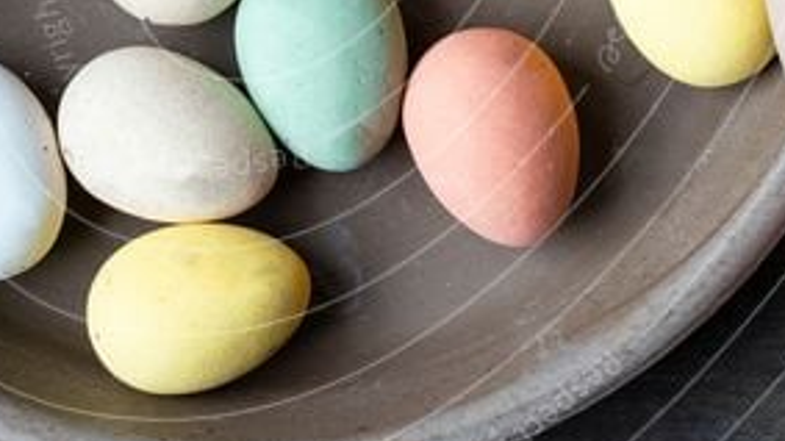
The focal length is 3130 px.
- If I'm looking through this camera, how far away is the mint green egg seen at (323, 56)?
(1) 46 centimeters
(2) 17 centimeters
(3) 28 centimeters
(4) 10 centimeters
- 1
